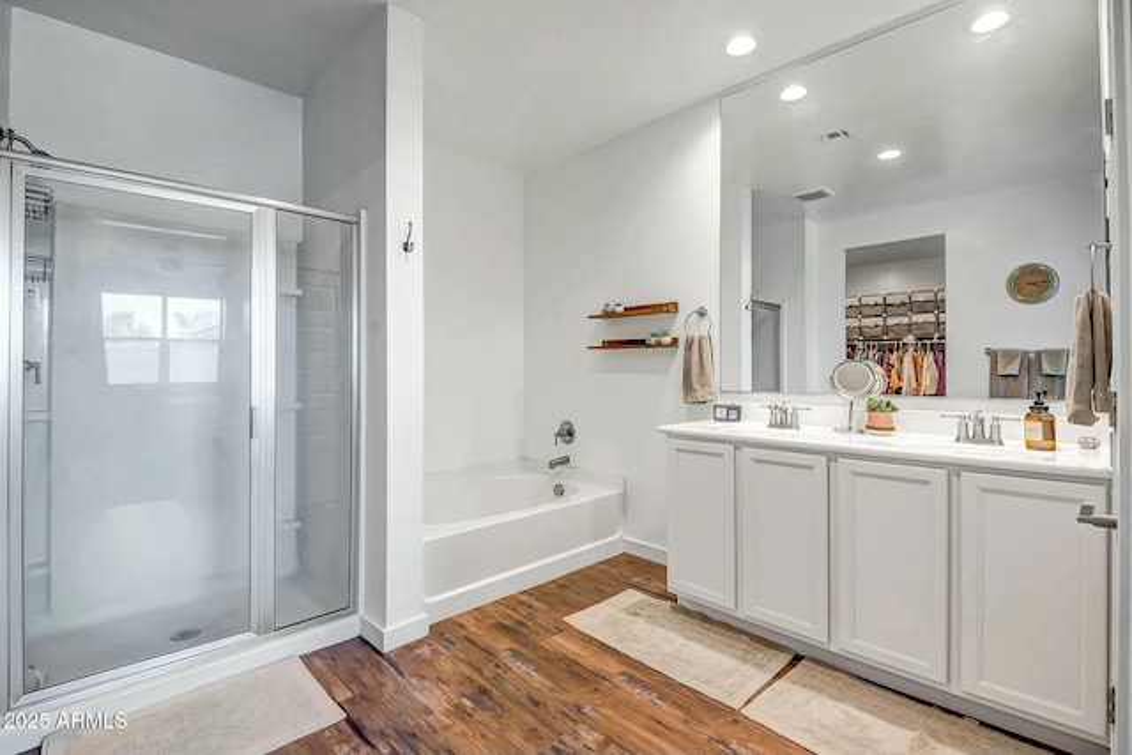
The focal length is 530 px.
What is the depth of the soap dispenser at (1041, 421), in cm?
183.7
